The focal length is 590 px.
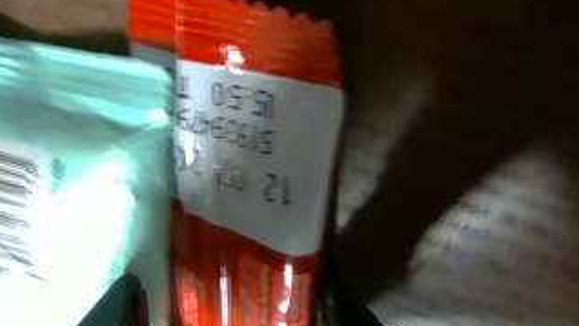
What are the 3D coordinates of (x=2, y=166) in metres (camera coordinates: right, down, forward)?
(-0.045, 0.001, 0.088)

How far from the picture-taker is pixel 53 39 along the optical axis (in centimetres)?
9.1

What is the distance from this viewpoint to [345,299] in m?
0.085

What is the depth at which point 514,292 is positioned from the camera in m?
0.084

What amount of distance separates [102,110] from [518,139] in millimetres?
55

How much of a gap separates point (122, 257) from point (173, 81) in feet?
0.094

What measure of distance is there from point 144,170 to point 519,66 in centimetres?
5.0

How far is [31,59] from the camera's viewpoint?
89 mm

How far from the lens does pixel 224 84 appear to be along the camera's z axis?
2.90 inches

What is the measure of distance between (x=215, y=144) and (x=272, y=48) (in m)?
0.015

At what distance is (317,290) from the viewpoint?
88 millimetres

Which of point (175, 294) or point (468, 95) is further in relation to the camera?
point (175, 294)

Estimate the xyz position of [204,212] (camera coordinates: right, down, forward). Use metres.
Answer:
(-0.012, 0.007, 0.082)

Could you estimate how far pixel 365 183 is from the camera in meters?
0.083

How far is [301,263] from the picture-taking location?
8.2 cm

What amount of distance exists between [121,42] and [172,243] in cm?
3.1

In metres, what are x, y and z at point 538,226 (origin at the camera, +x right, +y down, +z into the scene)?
(0.030, 0.008, 0.077)

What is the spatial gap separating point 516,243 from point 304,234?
0.027 metres

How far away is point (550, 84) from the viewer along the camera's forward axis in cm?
6.7
